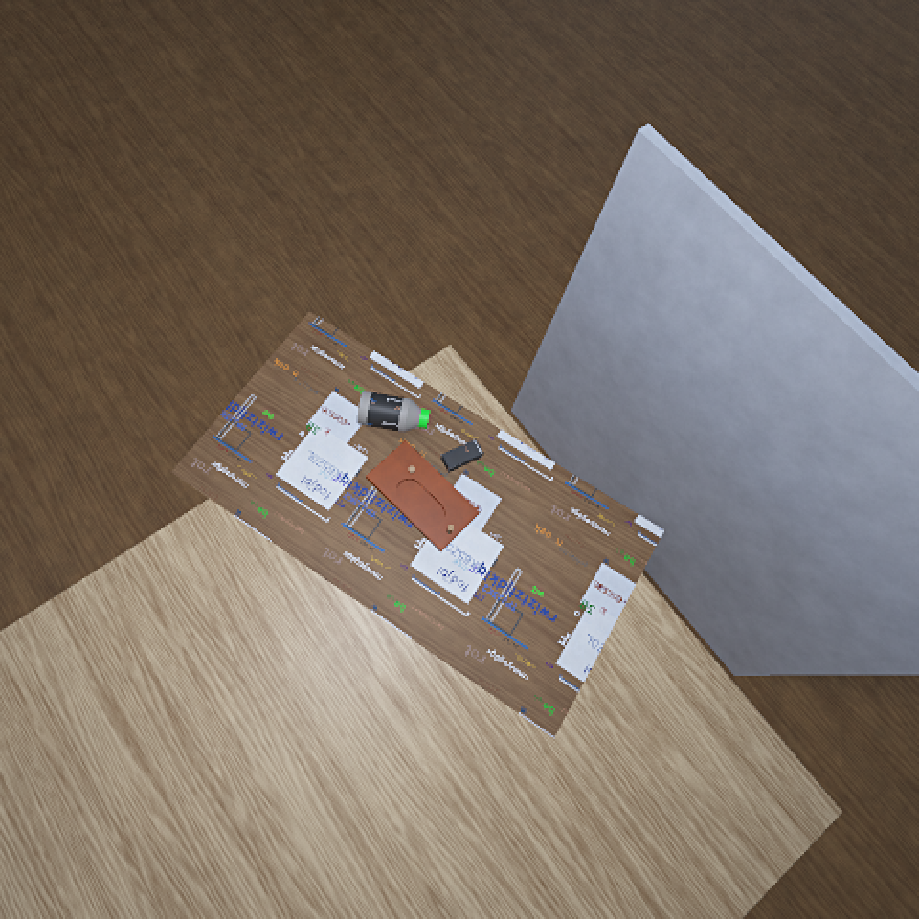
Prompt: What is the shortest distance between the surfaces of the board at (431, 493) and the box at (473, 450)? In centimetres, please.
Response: 1.3

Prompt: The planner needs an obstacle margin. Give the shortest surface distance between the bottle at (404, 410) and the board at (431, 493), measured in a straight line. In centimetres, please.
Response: 1.2

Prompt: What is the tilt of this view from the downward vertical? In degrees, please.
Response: 21

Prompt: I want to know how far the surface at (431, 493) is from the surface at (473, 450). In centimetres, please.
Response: 9.5

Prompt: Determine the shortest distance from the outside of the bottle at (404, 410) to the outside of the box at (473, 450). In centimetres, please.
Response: 4.7

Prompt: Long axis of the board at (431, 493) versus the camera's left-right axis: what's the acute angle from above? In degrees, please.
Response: 44

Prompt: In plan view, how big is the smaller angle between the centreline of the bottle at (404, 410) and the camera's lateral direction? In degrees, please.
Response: 8

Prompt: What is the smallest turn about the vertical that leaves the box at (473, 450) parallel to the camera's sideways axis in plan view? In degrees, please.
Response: 27

